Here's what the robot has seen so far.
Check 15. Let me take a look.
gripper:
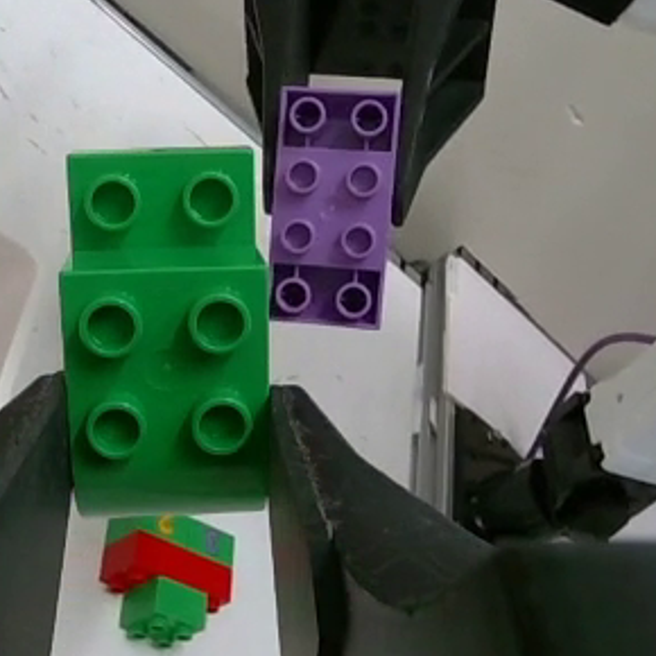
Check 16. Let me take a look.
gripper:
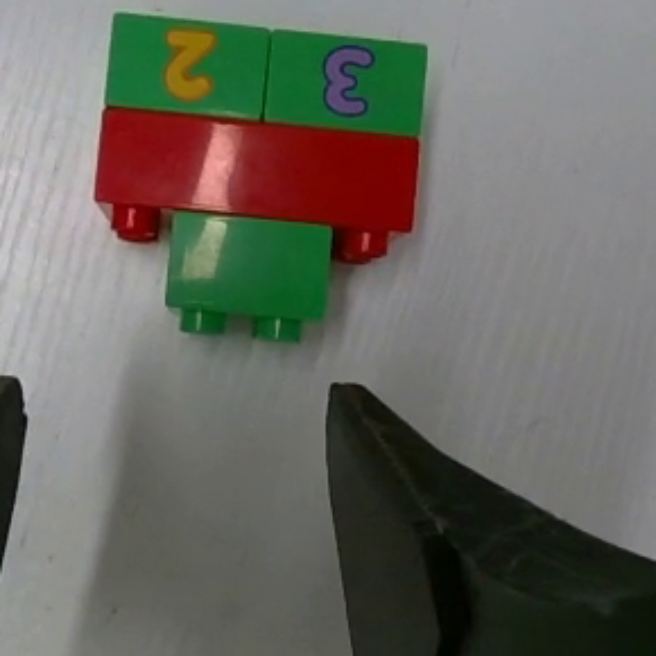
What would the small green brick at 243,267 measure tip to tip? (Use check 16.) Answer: 0.031 meters
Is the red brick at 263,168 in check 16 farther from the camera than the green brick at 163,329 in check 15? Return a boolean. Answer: True
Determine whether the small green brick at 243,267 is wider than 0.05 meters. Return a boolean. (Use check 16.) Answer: False
